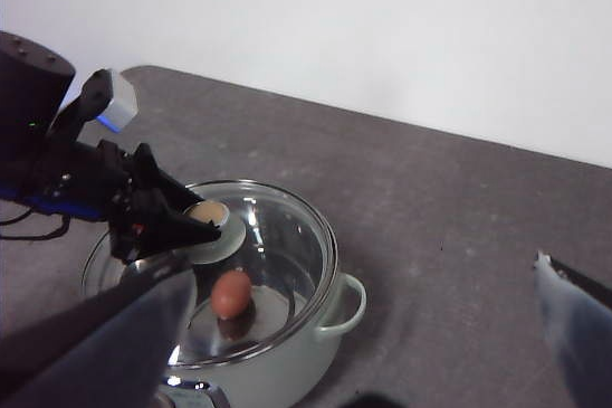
fingertips to the reddish-brown egg at (x=230, y=293): 44.4 centimetres
gripper-frame up/down to the pot at (x=278, y=372): down: 26.9 centimetres
axial distance tip to the pot at (x=278, y=372): 24.8 centimetres
